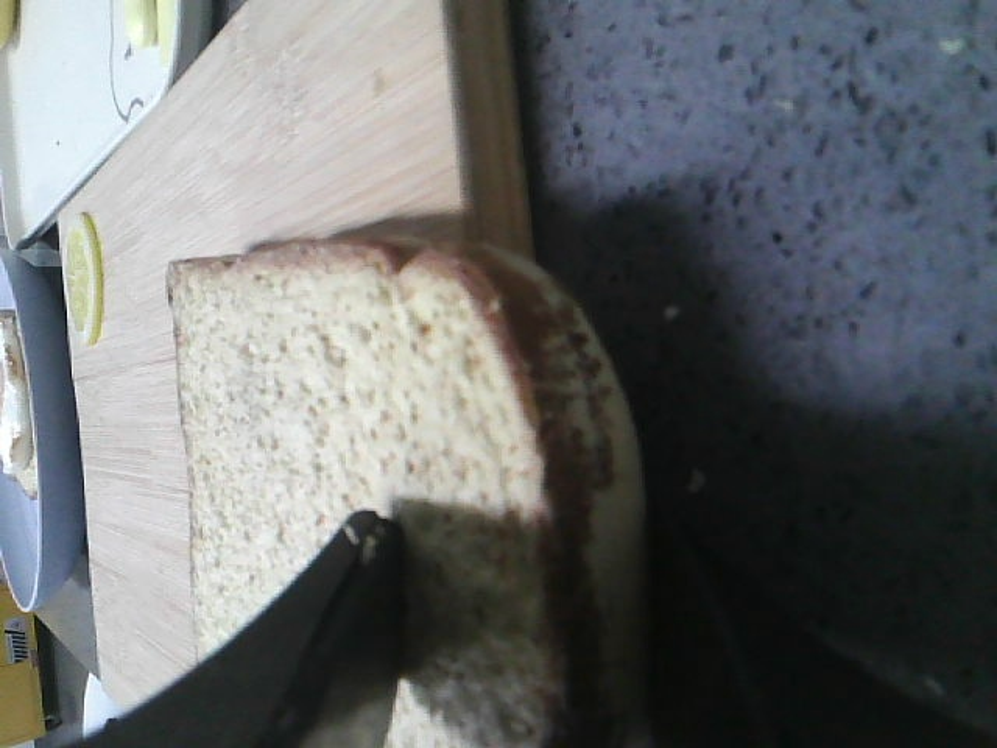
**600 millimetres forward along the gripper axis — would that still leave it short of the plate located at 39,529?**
no

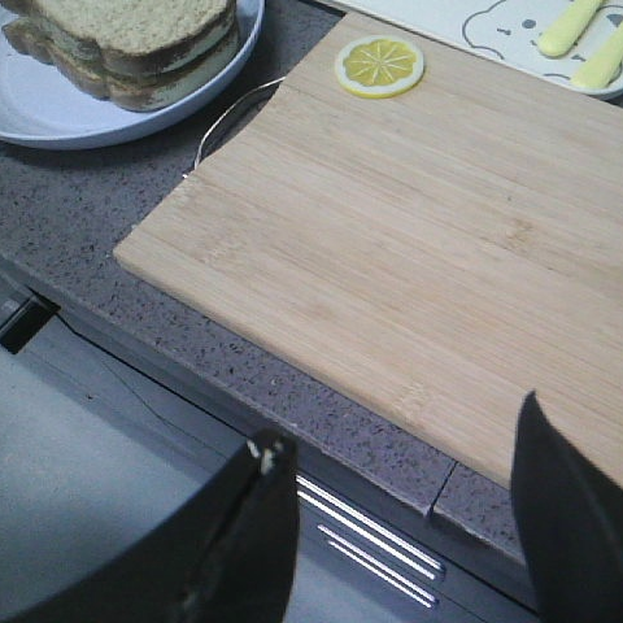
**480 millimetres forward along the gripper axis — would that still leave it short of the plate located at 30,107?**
no

